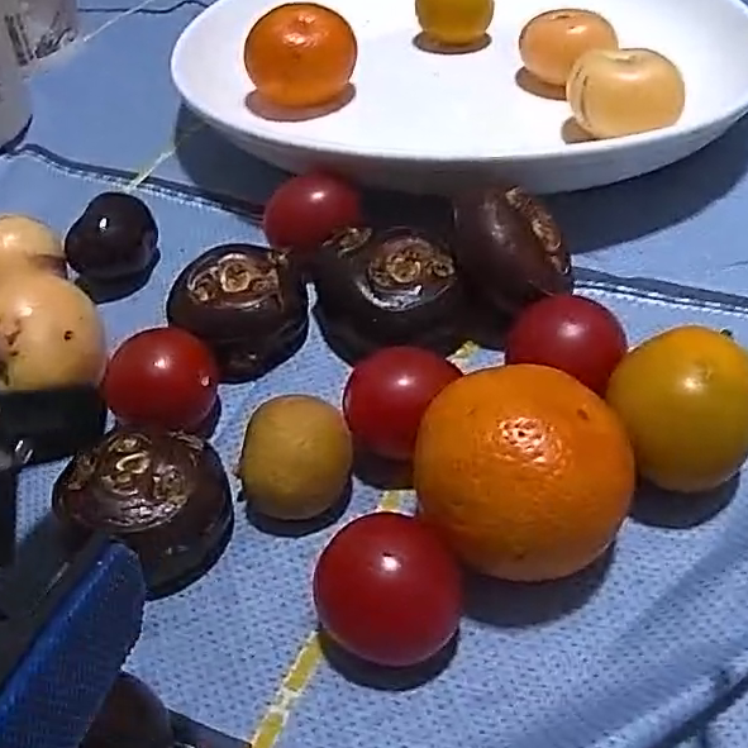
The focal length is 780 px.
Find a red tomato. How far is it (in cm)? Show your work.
Position in the image: (386, 589)
Opposite edges: (313, 591), (463, 591)
Apparent size = 463 - 313 = 150 px
Actual size: about 2.9 cm
Distance = focal length * actual size / apparent size = 780 * 2.9 / 150 = 15.1 cm
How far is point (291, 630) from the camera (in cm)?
15.9
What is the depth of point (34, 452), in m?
0.151
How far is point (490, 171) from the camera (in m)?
0.229
